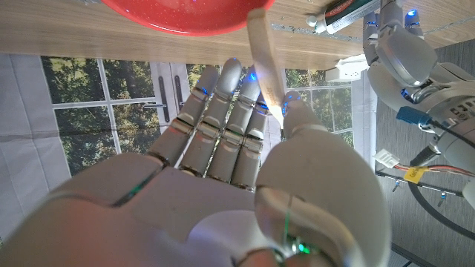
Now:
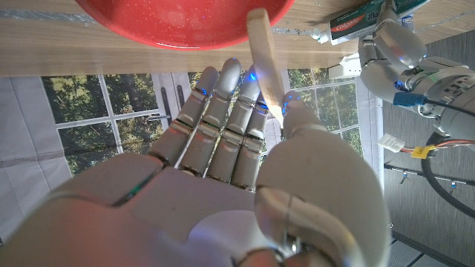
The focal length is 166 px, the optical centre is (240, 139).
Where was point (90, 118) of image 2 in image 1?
[87, 101]
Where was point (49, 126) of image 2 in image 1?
[45, 105]
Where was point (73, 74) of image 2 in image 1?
[73, 56]
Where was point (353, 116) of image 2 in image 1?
[347, 120]
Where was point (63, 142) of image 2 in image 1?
[59, 122]
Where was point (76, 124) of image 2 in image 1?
[72, 105]
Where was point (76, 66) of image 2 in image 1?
[75, 47]
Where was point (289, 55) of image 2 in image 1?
[286, 53]
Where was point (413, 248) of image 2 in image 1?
[401, 256]
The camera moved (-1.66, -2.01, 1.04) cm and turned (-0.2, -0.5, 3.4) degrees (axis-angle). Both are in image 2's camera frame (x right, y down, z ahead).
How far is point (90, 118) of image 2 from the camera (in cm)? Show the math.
Match in image 1: (87, 101)
Lens distortion: small
With the camera's turn undone = (87, 101) rotated by (0.2, 0.5, -3.4) degrees = (88, 110)
Shift in y = 110 - 118 = -8 px, too small to triangulate
Estimated depth ≈ 42.7 cm
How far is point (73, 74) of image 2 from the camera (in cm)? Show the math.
Match in image 1: (73, 56)
Lens distortion: small, but non-square pixels can throw off triangulation
Estimated depth ≈ 39.4 cm
